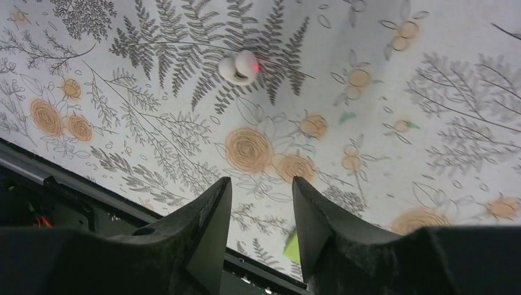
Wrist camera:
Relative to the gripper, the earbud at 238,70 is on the left.
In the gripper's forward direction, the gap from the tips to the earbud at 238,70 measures 8.1cm.
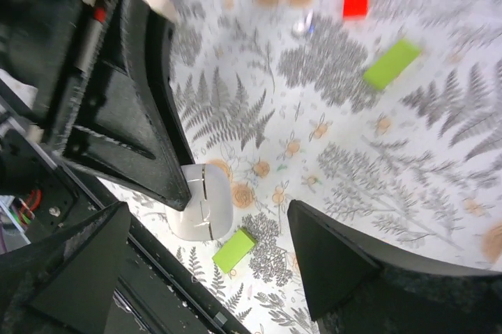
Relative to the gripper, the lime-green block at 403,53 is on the right.
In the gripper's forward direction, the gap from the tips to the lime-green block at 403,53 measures 20.2cm.
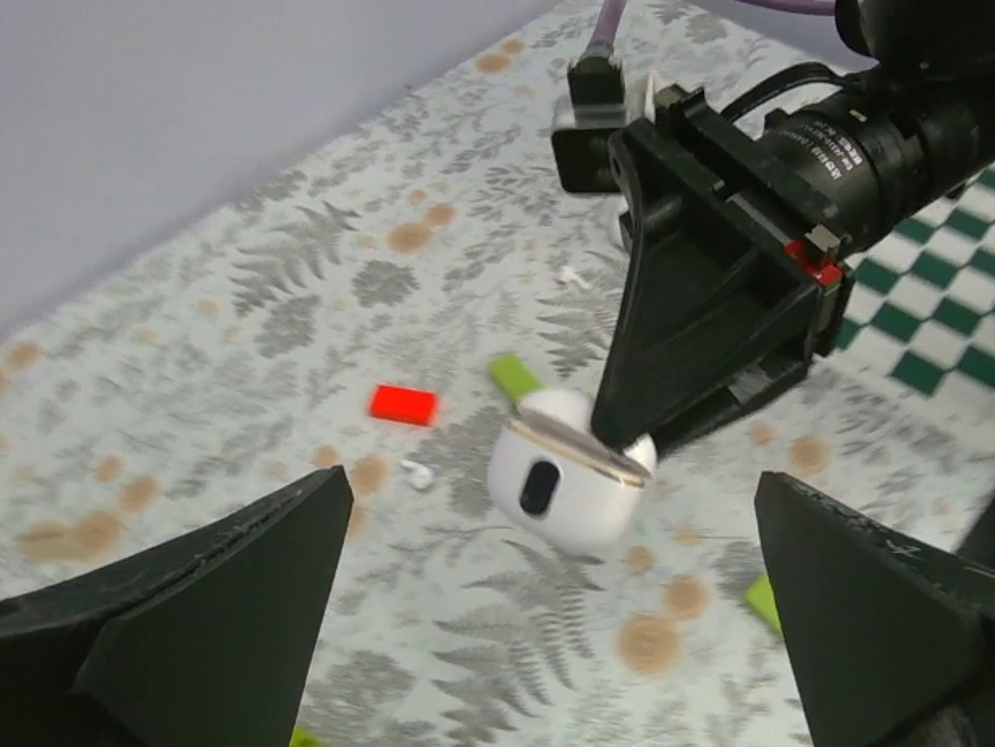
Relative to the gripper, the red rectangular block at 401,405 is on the left.
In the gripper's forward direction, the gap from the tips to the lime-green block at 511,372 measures 29.2cm.
